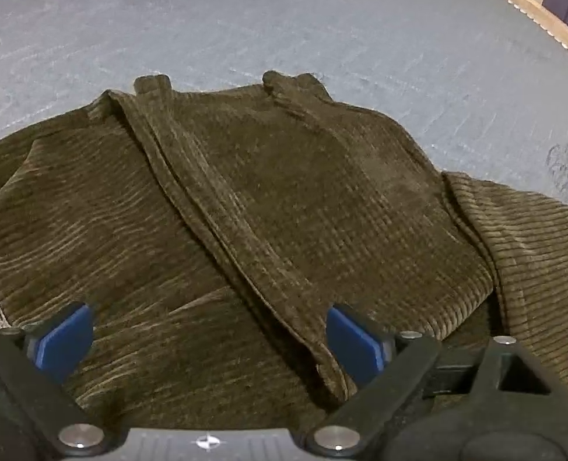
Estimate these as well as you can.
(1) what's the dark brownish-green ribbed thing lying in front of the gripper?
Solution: a corduroy garment
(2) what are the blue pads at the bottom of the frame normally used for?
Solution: gripping objects
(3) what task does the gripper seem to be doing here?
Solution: It looks like it's about to handle a piece of clothing, maybe to fold or straighten it.
(4) Camera distance of the olive corduroy pants located at (224, 235) in cm? Roughly is fine. Leave out the unit.
Solution: 28
